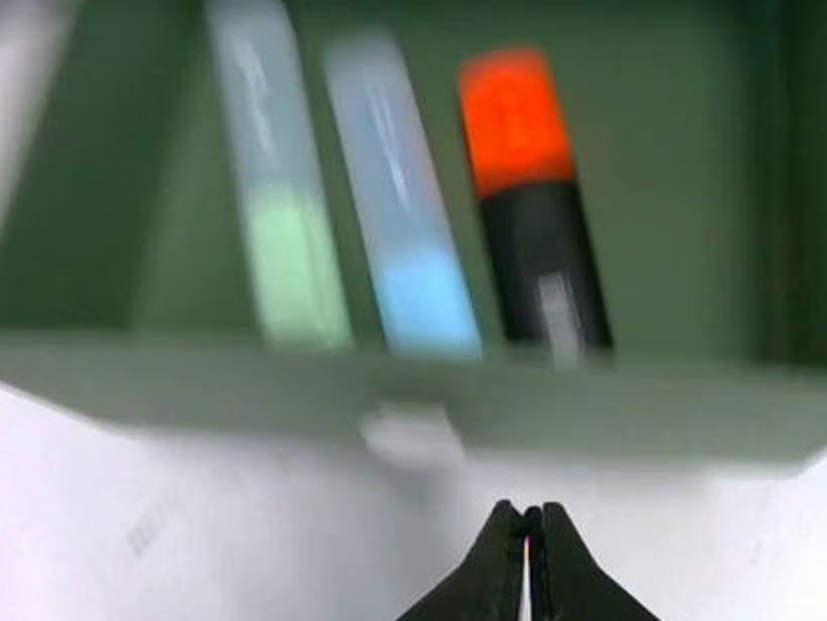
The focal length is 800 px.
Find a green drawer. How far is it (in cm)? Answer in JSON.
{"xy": [696, 41], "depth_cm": 24.4}
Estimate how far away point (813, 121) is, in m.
0.204
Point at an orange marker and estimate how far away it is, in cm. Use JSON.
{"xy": [517, 138], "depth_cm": 22.2}
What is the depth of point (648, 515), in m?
0.266
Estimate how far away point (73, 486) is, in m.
0.278
